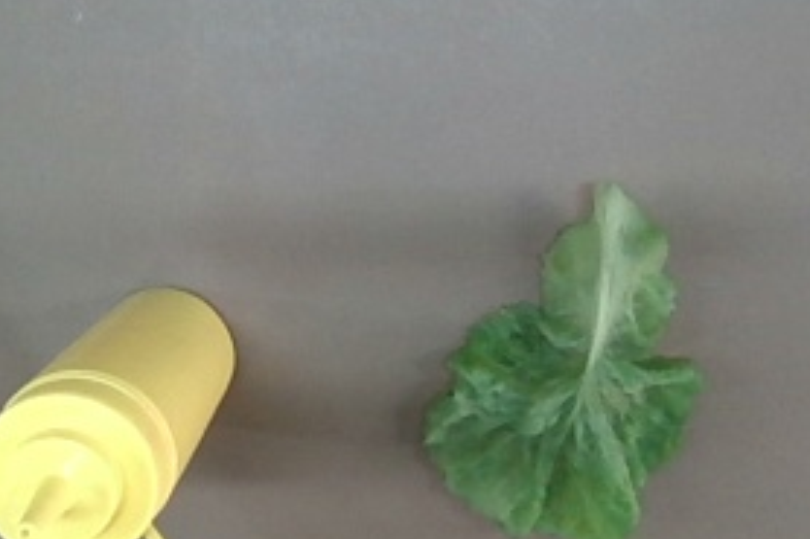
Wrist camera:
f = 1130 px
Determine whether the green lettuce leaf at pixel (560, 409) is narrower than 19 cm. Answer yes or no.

Yes

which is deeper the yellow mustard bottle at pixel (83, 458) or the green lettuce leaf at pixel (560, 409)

The green lettuce leaf

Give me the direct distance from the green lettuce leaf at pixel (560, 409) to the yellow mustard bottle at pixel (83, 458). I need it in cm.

23.4 cm

